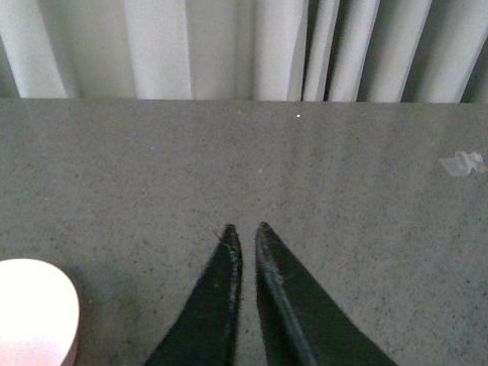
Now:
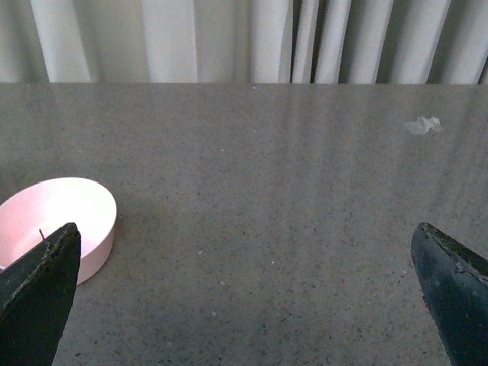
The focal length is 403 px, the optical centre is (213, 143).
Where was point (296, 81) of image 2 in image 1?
[308, 98]
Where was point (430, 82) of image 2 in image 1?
[464, 101]
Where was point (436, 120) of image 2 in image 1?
[478, 156]
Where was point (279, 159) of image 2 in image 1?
[291, 213]
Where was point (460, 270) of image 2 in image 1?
on the gripper
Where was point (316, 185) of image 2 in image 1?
[337, 252]
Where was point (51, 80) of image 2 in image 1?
[21, 94]
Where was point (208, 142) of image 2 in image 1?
[203, 186]
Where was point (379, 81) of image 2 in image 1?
[405, 99]
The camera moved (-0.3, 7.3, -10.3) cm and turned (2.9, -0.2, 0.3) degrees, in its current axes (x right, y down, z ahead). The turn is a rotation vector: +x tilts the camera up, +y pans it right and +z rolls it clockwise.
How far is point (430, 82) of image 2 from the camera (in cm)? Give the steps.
Same point in image 1: (464, 101)
Lens distortion: small
With the camera's turn undone = (464, 101) rotated by (-2.9, 0.2, -0.3) degrees = (465, 120)
Parallax in y = 120 - 82 = 38 px
Pixels from centre = 120 - 143 = -23 px
Depth = (focal length · move down - pixels from centre · move ahead) / parallax = (403 · 7.3 - (-23) · (-10.3)) / 38 = (2941.9 - 236.9) / 38 = 2705 / 38 = 71.2 cm
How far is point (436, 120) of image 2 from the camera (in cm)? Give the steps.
Same point in image 1: (478, 156)
Lens distortion: small
With the camera's turn undone = (478, 156) rotated by (-2.9, 0.2, -0.3) degrees = (481, 175)
Parallax in y = 175 - 120 = 55 px
Pixels from centre = 175 - 143 = 32 px
Depth = (focal length · move down - pixels from centre · move ahead) / parallax = (403 · 7.3 - 32 · (-10.3)) / 55 = (2941.9 - (-329.6)) / 55 = 3271.5 / 55 = 59.5 cm
